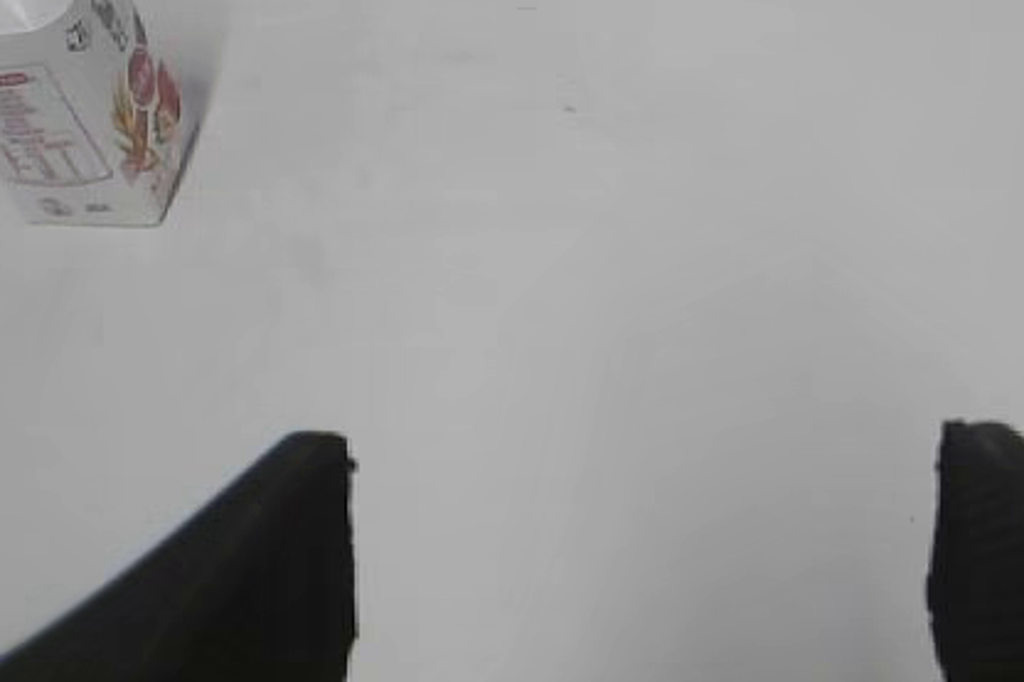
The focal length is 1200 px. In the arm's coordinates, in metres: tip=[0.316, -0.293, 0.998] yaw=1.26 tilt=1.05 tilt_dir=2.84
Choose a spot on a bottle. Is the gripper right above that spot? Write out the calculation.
Bottle: at (57, 87)
Spot straight below the gripper: below the image
Gap right in the image ≈ -0.186 m
Gap up in the image ≈ 0.227 m
Image right, in the arm's axes = (cos(yaw), sin(yaw)) = (cos(1.26), sin(1.26)) = (0.306, 0.952)
Image up, in the arm's axes = (-sin(yaw), cos(yaw)) = (-0.952, 0.306)
Move = gap right × image right + gap up × image up = -0.186 × (0.306, 0.952) + 0.227 × (-0.952, 0.306) = (-0.273, -0.108) m
Target = tip + move = (0.316, -0.293) + (-0.273, -0.108) = (0.043, -0.401) m
Length of the move = √((-0.273)² + (-0.108)²) = 0.294 m
Lined up (within 0.02 m)? 0.294 ≥ 0.02, so no
